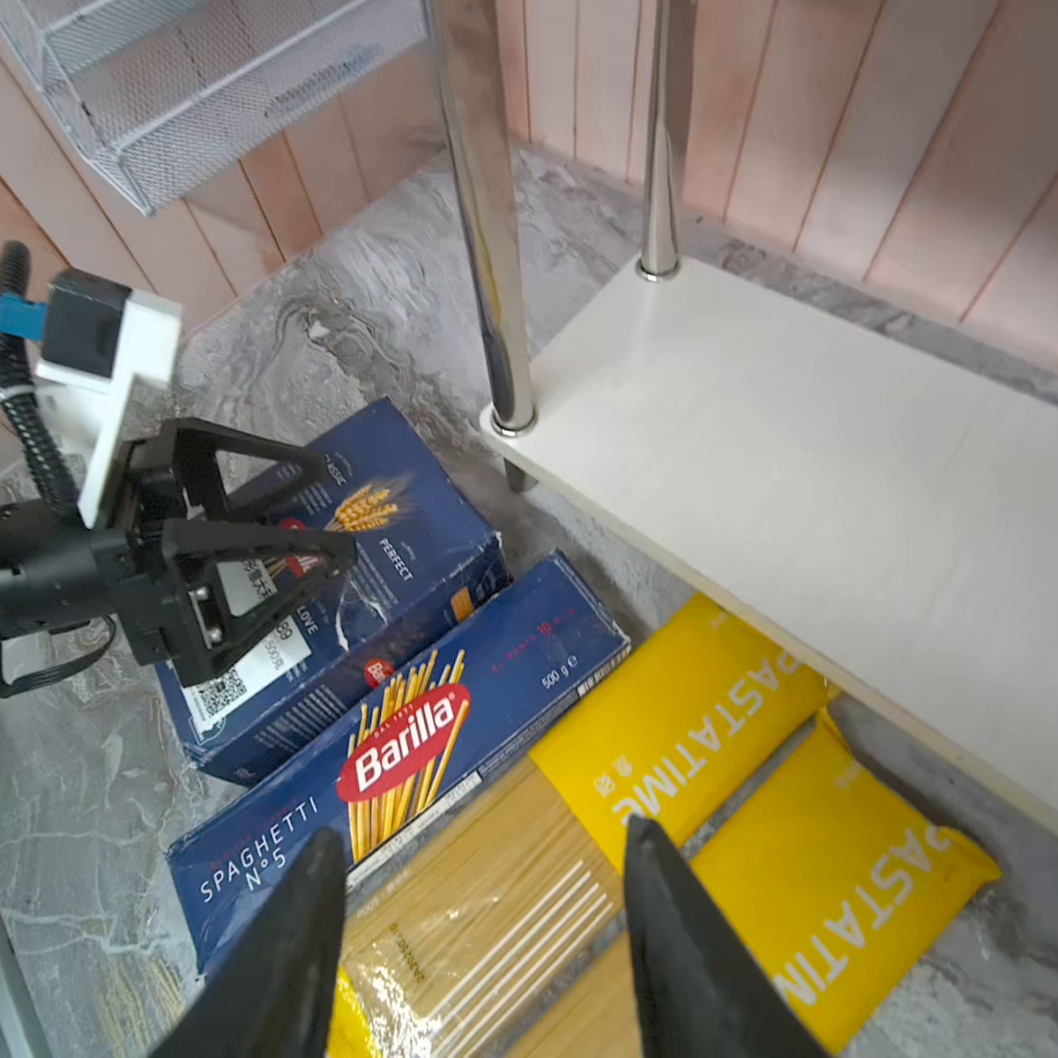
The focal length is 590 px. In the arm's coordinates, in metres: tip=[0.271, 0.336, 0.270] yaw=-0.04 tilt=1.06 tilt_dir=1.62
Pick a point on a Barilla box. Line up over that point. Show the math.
Barilla box: pixel (462, 711)
Going straight down, the gripper lands at: (561, 915)
Gap right in the picture ≈ -0.047 m
Gap up in the picture ≈ 0.088 m
Picture right, in the arm's axes = (cos(yaw), sin(yaw)) = (cos(-0.04), sin(-0.04)) = (0.999, -0.040)
Picture up, in the arm's axes = (-sin(yaw), cos(yaw)) = (0.040, 0.999)
Move = gap right × picture right + gap up × picture up = -0.047 × (0.999, -0.040) + 0.088 × (0.040, 0.999) = (-0.043, 0.090) m
Goal = tip + move = (0.271, 0.336) + (-0.043, 0.090) = (0.228, 0.426) m
Distance to move = √((-0.043)² + 0.090²) = 0.100 m
Lined up before the move (within 0.02 m)? 0.100 ≥ 0.02, so no
